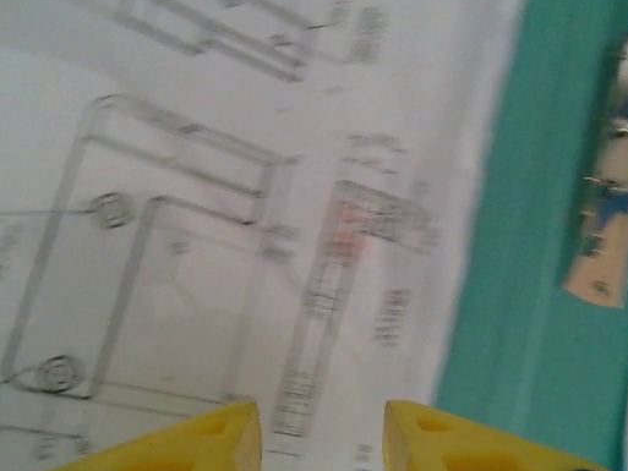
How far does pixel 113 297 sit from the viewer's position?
0.119 m

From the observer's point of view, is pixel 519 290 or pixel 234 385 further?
pixel 519 290

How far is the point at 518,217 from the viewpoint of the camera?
16.9 cm

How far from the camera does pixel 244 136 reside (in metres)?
0.132

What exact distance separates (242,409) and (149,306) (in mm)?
48

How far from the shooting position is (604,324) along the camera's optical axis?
0.185m

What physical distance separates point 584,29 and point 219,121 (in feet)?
0.482

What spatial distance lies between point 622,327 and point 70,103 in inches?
8.15

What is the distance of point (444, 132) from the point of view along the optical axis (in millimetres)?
157

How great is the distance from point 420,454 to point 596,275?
14.8 cm

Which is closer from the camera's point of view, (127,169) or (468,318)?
(127,169)

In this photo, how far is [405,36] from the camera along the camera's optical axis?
0.153 metres

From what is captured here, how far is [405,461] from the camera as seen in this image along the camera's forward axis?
0.235 ft

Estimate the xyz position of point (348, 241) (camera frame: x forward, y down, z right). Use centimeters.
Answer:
(14.3, 0.2, 1.0)

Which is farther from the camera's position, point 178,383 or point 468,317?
point 468,317

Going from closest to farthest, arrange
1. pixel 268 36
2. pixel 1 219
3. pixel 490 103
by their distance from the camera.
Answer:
pixel 1 219 → pixel 268 36 → pixel 490 103

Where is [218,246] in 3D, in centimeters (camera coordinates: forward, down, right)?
(12.9, 0.3, -2.6)

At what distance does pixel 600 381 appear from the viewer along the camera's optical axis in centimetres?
18.3

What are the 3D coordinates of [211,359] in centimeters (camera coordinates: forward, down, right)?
(12.7, 3.3, -2.7)

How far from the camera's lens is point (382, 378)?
0.147 metres

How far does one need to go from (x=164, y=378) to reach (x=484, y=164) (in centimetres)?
12.1

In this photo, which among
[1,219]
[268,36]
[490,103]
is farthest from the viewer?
[490,103]
